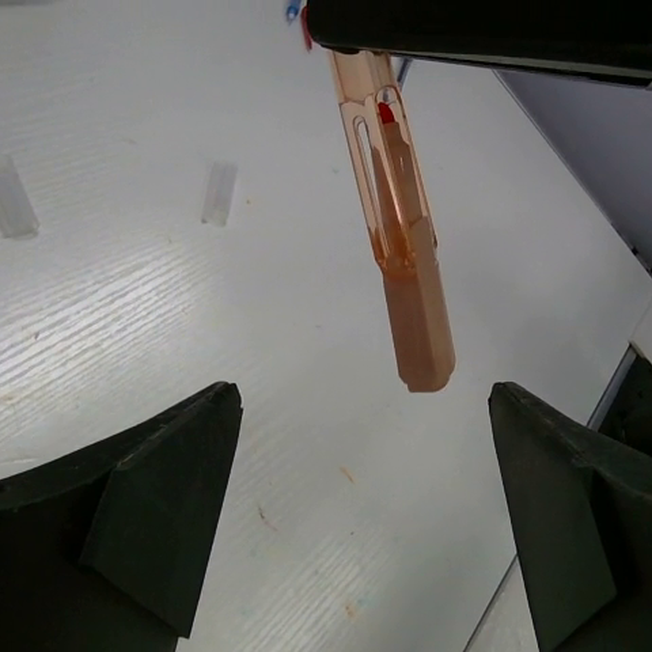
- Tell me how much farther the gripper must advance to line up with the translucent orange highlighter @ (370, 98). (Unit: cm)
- 4.1 centimetres.
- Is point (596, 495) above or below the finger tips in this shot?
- Below.
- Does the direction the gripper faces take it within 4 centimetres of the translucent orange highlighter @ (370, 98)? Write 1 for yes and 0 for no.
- 0
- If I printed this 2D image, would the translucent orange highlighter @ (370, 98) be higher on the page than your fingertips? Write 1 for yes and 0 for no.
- 1.
